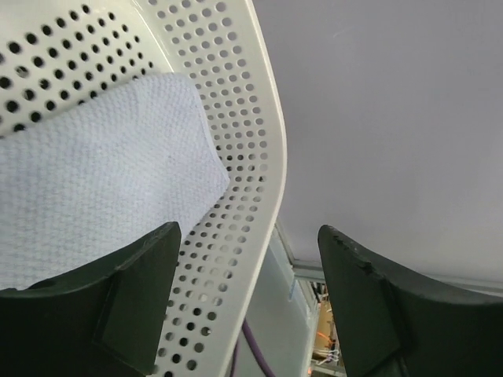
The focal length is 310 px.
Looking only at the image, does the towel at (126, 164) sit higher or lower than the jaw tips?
Higher.

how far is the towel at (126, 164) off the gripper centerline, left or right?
Left by 93 millimeters.

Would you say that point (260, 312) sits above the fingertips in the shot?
No.

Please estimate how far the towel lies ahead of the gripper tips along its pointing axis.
81 millimeters.

